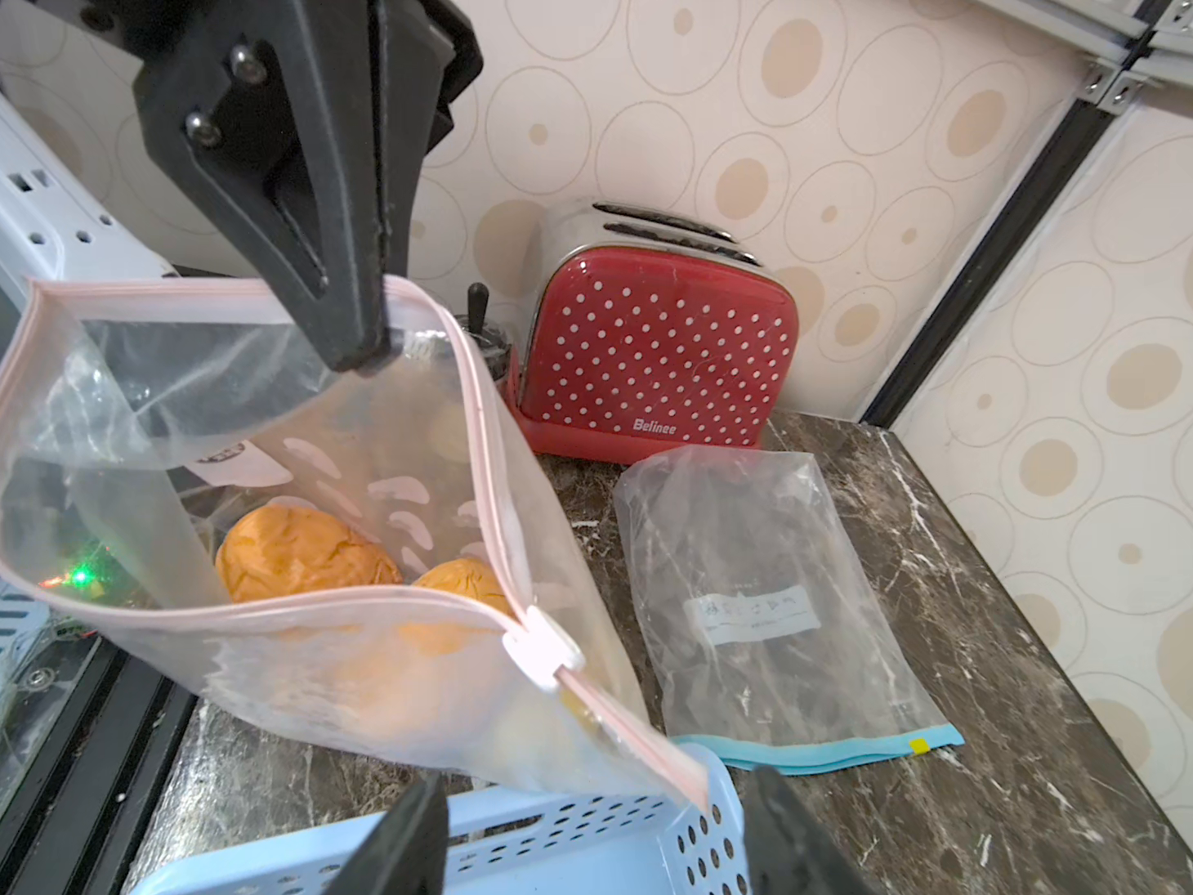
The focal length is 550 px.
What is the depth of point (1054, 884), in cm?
37.5
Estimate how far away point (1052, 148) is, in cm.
58.7
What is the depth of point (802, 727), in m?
0.403
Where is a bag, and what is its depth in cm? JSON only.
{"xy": [788, 682], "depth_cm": 42.6}
